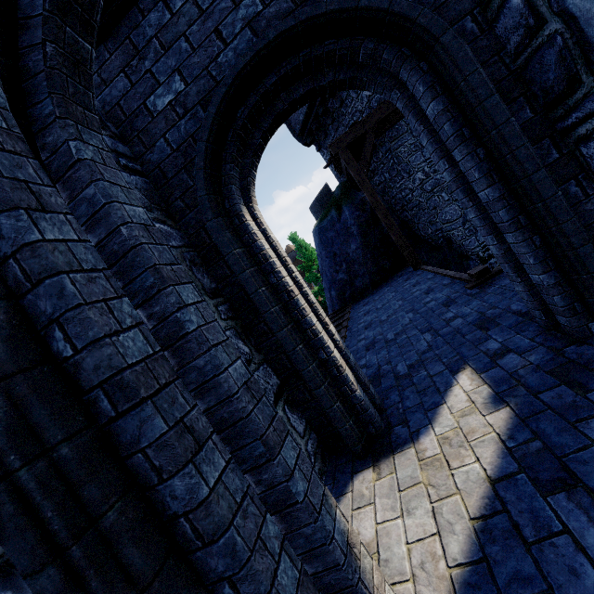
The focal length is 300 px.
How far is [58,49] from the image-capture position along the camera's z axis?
1104mm

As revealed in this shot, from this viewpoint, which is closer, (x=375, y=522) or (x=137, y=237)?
(x=137, y=237)

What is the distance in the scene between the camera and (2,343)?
0.72 meters

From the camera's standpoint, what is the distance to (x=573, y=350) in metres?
2.28

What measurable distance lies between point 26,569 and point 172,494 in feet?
0.96

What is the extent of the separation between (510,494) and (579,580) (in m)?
0.45

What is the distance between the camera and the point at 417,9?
202 centimetres

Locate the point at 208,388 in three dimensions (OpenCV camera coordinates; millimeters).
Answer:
(-337, 348, 1130)

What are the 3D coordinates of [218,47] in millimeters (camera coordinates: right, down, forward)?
(-685, -2176, 2594)

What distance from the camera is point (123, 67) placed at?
2.79 meters

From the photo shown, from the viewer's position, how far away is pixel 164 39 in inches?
105

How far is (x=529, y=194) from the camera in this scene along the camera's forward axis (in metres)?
2.10

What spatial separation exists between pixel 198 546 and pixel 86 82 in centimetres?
172

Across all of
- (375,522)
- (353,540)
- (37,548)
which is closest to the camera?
(37,548)

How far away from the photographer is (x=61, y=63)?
1.12 metres

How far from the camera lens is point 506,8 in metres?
1.99

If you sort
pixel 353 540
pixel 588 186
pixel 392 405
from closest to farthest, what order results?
1. pixel 353 540
2. pixel 588 186
3. pixel 392 405

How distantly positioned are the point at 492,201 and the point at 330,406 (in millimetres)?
2104

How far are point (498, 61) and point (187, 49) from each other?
256cm

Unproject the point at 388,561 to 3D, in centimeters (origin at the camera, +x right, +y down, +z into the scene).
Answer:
(51, 146, 165)

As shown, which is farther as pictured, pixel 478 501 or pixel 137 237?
pixel 478 501

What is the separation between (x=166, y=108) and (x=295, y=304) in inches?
86.3

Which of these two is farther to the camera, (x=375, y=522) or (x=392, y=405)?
(x=392, y=405)
